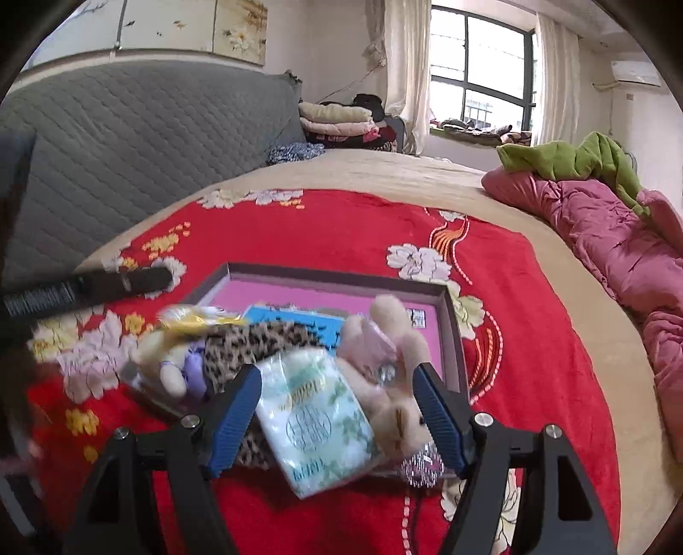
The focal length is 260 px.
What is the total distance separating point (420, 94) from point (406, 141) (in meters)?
0.535

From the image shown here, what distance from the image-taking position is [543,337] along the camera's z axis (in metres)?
0.258

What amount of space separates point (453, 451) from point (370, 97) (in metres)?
2.846

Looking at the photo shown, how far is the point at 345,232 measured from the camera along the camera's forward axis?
0.458 metres

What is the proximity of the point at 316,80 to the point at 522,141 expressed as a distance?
7.180 ft

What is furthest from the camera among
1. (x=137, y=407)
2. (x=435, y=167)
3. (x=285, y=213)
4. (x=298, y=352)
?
(x=435, y=167)

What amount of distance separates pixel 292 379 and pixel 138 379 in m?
0.169

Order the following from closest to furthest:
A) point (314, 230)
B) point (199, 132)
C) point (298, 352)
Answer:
point (298, 352) → point (314, 230) → point (199, 132)

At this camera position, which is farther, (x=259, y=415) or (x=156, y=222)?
(x=156, y=222)

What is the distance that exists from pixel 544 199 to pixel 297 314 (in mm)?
878

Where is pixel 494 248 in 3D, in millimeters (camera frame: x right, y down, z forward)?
(298, -97, 434)

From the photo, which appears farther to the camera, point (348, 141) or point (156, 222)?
point (348, 141)

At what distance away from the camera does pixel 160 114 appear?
52.9cm

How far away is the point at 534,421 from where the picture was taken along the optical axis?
17.9 centimetres

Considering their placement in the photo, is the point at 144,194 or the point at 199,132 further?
the point at 199,132

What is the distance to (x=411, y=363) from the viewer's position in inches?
5.41

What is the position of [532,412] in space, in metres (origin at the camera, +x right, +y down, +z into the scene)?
(0.189, 0.111, 0.186)

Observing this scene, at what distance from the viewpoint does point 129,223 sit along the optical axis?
1.753 ft

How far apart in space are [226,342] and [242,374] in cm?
6.4

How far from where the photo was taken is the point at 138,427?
6.38 inches

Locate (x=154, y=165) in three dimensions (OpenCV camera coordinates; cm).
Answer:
(-56.3, -40.5, 57.3)

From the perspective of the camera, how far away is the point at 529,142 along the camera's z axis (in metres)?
1.845

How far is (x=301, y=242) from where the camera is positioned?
43.4 cm
